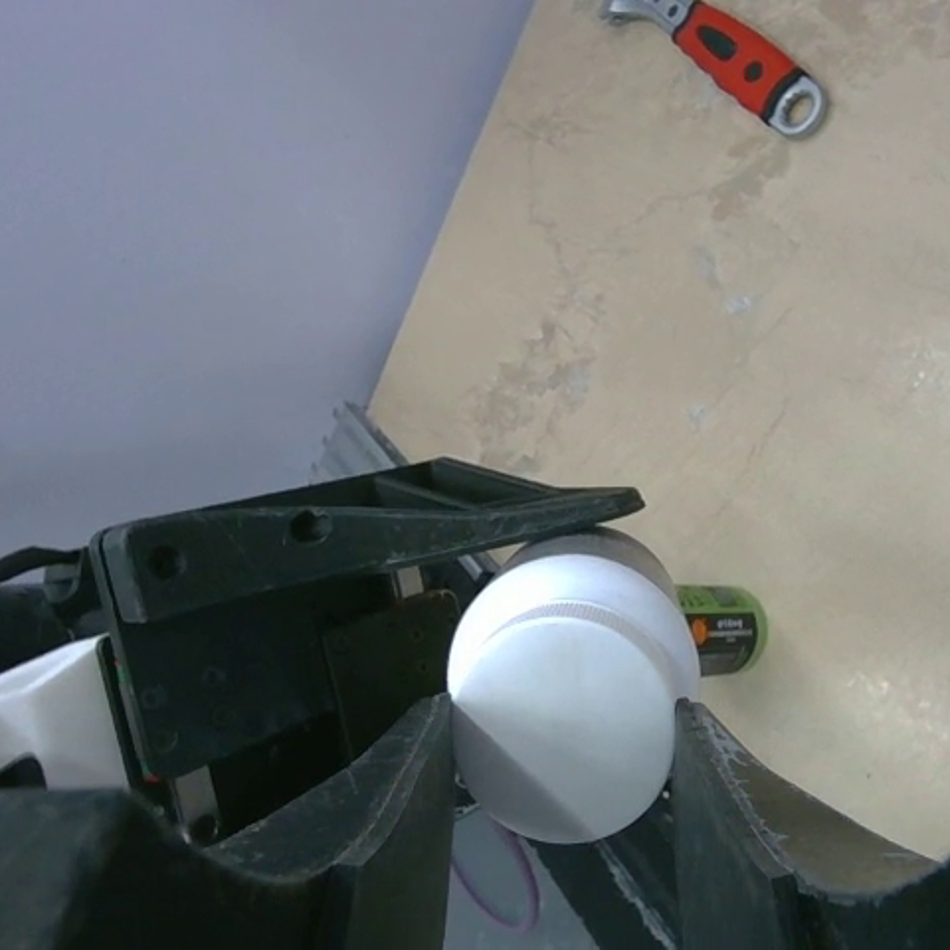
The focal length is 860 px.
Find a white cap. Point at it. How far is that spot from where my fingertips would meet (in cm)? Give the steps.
Where the fingertips would meet: pixel (567, 698), depth ~ 14.6 cm
White cap: pixel (574, 662), depth ~ 14.2 cm
Ahead = object depth - fingertip depth = 14.2 - 14.6 = -0.4 cm
Right of the fingertips ~ 0.1 cm
Down from the fingertips ~ -0.7 cm
Straight-line distance = sqrt(ahead**2 + right**2 + down**2) = sqrt((-0.4)**2 + 0.1**2 + (-0.7)**2) = 0.8 cm
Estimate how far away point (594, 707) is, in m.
0.14
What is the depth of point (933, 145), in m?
0.43
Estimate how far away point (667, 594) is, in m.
0.17
